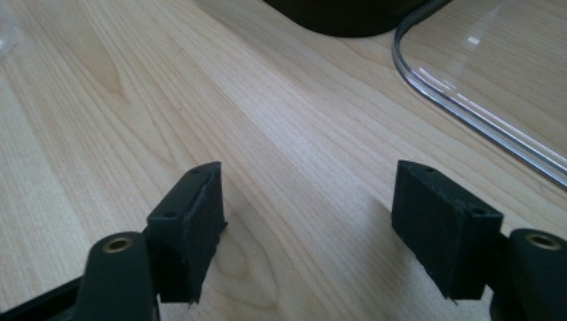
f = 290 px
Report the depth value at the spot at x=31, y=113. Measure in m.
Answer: 0.130
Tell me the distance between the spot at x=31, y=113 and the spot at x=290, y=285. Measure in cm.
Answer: 13.6
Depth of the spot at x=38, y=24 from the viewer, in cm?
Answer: 16.2
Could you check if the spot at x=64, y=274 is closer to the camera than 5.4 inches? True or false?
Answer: true
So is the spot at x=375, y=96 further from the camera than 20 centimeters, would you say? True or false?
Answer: false
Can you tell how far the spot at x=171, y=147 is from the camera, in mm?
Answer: 121
